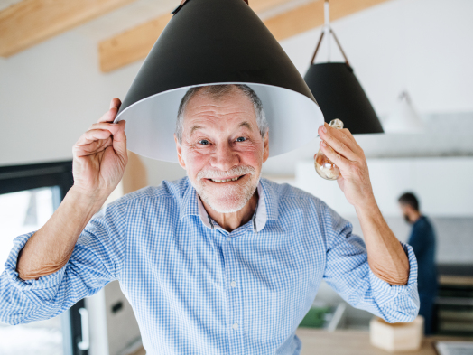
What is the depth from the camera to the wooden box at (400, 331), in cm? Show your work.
Opposite edges: (369, 334), (423, 333)
Actual span parallel to the image plane ≈ 35.8 cm
Span in pixels = √((423 - 369)² + (334 - 333)²) = 54 px
Focal length ≈ 380 px
Distance from the camera = focal length × actual span / span in pixels = 380 × 35.8 / 54 = 251.9 cm
